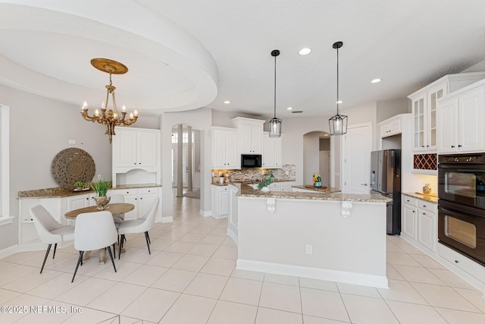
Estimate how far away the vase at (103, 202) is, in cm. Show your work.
Endpoints: (93, 199), (110, 199)
Physical size ≈ 26.0 cm
Apparent size = 110 - 93 = 17 px
Focal length ≈ 200 px
Distance = focal length * physical size / apparent size = 200 * 26.0 / 17 = 305.9 cm
